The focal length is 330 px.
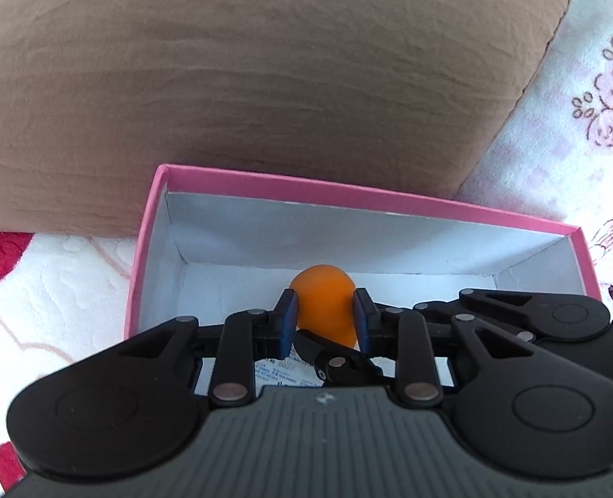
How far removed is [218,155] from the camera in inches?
4.93

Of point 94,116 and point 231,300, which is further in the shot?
point 231,300

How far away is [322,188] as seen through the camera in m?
0.135

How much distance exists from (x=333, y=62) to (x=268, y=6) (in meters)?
0.031

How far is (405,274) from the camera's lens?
0.254 metres

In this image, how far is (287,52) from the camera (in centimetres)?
9.5

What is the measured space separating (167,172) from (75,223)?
0.340 feet

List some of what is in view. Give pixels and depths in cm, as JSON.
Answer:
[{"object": "pink box", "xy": [364, 196], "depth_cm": 14.1}, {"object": "orange teardrop-shaped sponge", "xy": [326, 308], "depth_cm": 15.6}, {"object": "brown cushion", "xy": [277, 74], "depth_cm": 10.1}]

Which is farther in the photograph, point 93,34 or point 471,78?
point 471,78

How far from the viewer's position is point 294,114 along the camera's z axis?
0.115 m

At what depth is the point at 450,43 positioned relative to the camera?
9.8 centimetres

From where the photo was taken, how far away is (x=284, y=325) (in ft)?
0.367

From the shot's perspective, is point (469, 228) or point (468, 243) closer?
point (469, 228)

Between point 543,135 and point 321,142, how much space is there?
15.8cm

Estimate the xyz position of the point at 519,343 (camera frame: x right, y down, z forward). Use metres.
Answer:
(0.058, 0.028, 0.073)

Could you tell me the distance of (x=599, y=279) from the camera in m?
0.312

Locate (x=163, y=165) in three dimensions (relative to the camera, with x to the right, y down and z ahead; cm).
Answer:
(-5.5, -3.1, 11.4)

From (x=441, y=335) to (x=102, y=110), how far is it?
0.484 ft
